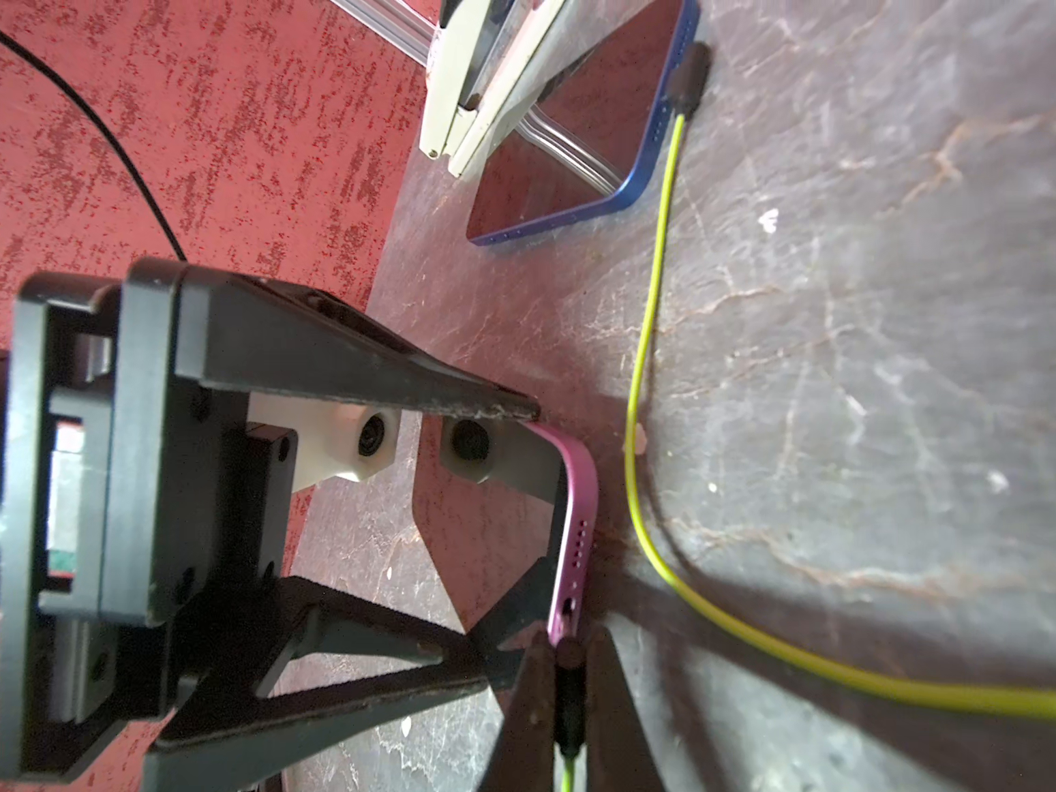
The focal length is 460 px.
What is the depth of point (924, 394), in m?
0.07
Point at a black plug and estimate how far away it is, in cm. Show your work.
Location: (685, 86)
Opposite edges: (676, 112), (700, 42)
Span in the image = √((700 - 676)² + (112 - 42)²) = 74 px
True span ≈ 2.2 cm
Depth = focal length × true span / span in the image = 460 × 2.2 / 74 = 13.7 cm
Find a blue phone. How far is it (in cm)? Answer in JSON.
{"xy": [571, 165], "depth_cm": 18.3}
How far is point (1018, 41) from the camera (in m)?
0.08
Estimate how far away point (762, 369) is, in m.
0.10
